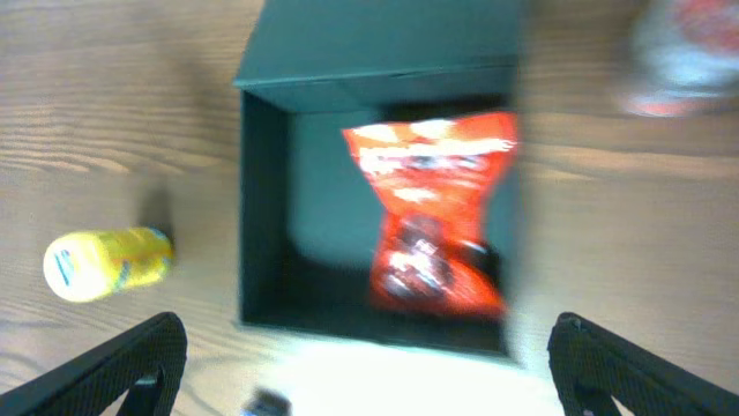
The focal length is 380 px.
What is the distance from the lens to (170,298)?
395mm

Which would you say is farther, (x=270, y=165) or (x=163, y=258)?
(x=163, y=258)

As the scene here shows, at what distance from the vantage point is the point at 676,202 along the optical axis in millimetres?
267

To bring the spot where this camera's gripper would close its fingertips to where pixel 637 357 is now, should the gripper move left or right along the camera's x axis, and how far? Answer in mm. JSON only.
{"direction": "right", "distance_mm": 50}

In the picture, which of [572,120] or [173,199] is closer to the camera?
[572,120]

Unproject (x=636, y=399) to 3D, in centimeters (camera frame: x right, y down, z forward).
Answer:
(4.8, 3.5, 6.6)

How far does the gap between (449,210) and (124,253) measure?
290mm

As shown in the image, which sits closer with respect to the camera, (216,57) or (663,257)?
(663,257)

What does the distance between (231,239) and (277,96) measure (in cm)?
15.7

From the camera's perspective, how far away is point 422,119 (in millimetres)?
314

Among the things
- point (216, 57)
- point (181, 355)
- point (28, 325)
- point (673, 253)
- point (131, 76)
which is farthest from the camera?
point (28, 325)

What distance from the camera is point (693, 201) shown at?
0.866 ft

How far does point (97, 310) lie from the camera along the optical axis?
0.42 m

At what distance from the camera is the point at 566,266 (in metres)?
0.29

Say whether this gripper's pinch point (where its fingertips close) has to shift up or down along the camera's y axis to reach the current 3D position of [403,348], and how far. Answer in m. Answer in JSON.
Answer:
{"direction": "down", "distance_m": 0.057}

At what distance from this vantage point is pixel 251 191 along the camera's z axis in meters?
0.30

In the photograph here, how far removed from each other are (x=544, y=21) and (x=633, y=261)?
195mm

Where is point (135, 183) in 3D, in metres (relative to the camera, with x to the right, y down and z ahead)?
(-0.252, -0.025, 0.408)

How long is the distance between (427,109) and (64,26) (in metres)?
0.45

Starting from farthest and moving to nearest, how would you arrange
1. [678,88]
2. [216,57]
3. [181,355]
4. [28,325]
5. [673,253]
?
1. [28,325]
2. [216,57]
3. [673,253]
4. [678,88]
5. [181,355]

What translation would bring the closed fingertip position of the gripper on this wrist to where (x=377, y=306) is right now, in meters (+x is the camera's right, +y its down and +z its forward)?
(0.009, 0.049, 0.220)

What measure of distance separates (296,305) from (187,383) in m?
0.17

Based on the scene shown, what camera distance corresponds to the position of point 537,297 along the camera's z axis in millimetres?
294

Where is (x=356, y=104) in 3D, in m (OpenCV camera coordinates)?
(-0.008, -0.085, 0.313)

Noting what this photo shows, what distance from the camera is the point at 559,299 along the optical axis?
28.9cm

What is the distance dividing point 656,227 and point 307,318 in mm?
268

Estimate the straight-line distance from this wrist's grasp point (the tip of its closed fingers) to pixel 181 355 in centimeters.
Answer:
4.7
